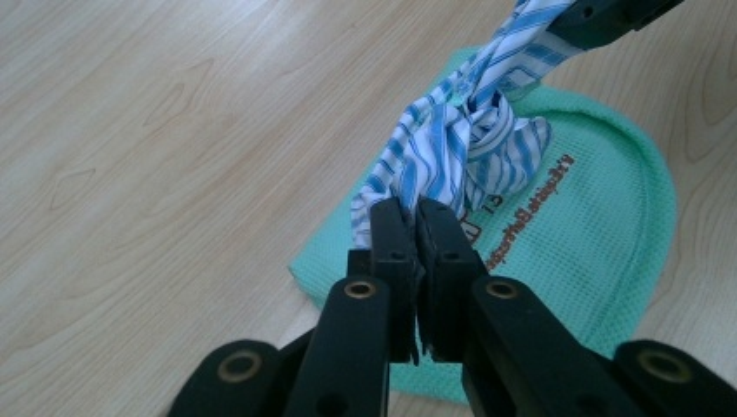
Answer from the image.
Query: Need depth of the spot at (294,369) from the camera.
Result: Depth: 63 mm.
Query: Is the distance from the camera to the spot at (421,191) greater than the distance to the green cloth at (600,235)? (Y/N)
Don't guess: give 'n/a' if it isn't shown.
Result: N
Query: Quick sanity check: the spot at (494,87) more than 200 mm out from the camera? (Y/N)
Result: N
